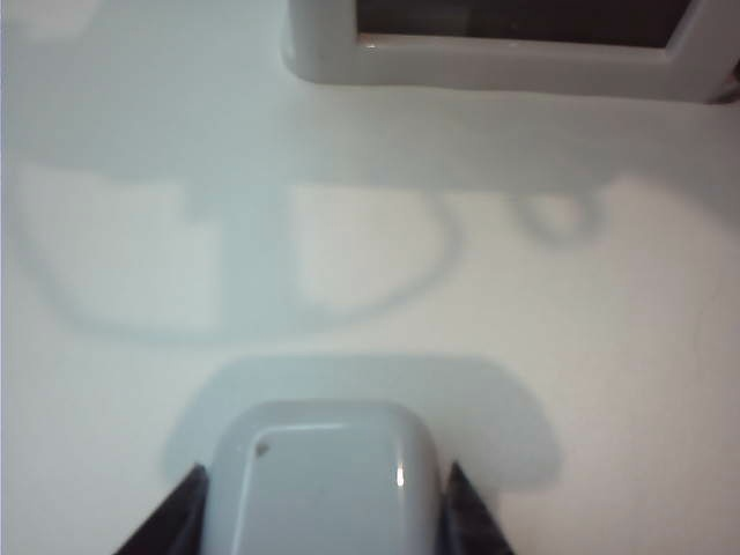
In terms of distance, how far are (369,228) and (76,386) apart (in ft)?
0.267

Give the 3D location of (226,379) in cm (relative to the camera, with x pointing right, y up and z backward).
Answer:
(-3.6, -2.3, -12.2)

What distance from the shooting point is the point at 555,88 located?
0.181m

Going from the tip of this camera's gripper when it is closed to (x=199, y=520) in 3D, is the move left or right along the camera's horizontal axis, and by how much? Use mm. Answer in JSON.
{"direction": "left", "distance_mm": 18}

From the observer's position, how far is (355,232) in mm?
147

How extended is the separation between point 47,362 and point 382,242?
86 millimetres

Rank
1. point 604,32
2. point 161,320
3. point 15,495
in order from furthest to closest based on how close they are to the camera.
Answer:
point 604,32, point 161,320, point 15,495

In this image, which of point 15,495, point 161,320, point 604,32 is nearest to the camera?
point 15,495

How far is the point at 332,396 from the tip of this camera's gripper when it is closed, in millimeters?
28

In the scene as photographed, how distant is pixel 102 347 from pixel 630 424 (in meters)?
0.124

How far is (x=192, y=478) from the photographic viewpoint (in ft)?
0.294

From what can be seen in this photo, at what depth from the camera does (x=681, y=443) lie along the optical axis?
0.383 feet

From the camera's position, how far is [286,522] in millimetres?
85

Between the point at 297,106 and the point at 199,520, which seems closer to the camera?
the point at 199,520

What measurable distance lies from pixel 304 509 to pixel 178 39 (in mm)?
175

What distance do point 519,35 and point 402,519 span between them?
148 millimetres

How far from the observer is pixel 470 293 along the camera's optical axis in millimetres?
137

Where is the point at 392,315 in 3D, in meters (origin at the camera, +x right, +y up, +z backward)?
(0.003, -0.009, -0.133)

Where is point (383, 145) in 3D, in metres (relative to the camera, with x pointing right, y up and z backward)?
(0.001, 0.043, -0.166)

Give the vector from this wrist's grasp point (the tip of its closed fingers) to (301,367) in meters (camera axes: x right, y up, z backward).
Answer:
(-0.009, 0.017, -0.029)

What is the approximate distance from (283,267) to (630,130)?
122 millimetres

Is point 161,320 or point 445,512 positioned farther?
point 161,320

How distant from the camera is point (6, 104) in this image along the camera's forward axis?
0.172 m

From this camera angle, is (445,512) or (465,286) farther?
(465,286)

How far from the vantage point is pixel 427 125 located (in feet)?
0.564

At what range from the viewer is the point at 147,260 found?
0.139 meters
